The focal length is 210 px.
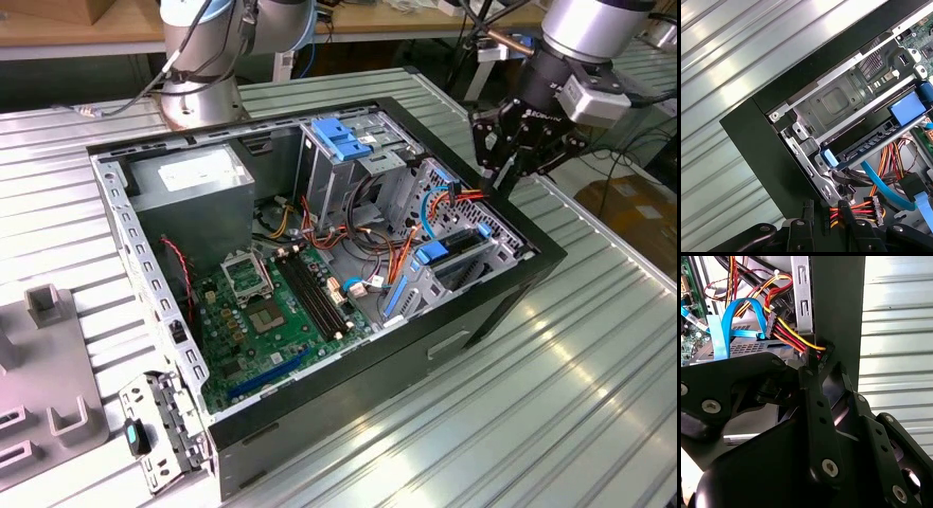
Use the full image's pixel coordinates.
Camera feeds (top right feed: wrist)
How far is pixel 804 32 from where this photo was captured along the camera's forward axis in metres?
0.350

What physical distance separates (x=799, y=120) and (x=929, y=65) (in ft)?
0.822

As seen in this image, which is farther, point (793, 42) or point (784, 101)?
point (793, 42)

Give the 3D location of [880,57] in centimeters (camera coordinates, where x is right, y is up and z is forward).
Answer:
(8.4, 7.8, 23.5)

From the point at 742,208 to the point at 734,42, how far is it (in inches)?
11.25

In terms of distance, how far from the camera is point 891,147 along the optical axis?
27.6 centimetres

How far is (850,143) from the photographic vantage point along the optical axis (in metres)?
0.193

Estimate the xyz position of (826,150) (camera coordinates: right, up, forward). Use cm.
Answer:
(1.8, -2.2, 18.5)

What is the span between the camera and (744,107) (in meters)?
0.178

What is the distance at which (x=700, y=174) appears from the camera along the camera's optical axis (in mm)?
365

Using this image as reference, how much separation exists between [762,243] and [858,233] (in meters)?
0.044

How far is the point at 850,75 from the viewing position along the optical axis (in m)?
0.342

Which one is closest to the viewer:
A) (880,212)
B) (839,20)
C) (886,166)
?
(880,212)

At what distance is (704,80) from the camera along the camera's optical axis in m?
0.363

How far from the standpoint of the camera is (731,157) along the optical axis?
1.188ft

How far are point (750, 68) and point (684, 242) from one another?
32.8 centimetres

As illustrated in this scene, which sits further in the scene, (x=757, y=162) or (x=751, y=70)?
(x=751, y=70)
